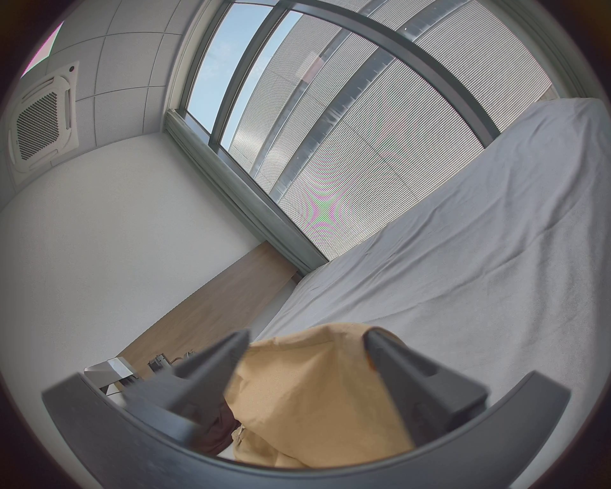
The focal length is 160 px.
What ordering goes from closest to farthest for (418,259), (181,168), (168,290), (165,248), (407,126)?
(418,259) → (407,126) → (168,290) → (165,248) → (181,168)

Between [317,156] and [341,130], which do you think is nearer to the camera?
[341,130]

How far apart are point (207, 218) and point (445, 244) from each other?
156.7 centimetres

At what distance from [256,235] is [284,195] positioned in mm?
439

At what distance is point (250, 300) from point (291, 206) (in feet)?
2.625

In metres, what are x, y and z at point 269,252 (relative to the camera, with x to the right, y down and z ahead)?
(-0.308, 0.067, 1.401)

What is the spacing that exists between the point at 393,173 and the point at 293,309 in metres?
0.996

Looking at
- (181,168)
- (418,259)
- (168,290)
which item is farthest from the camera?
(181,168)

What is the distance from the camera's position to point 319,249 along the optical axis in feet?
4.557

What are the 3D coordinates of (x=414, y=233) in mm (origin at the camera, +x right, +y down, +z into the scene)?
(397, -41, 531)

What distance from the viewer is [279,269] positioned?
135.8 cm

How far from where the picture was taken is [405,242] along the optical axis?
20.97 inches

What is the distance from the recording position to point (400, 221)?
2.433 ft

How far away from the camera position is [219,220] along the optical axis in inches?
53.88

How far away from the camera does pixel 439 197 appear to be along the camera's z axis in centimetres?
56.3

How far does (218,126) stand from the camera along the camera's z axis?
1284 mm

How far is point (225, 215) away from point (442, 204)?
157.5 cm

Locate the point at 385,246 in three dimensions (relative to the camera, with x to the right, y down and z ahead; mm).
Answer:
(340, 7, 656)

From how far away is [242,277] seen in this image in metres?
1.156

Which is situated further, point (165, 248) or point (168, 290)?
point (165, 248)

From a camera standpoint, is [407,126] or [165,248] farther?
[165,248]

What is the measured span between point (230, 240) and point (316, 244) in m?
0.733

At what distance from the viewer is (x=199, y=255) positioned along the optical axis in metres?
1.113
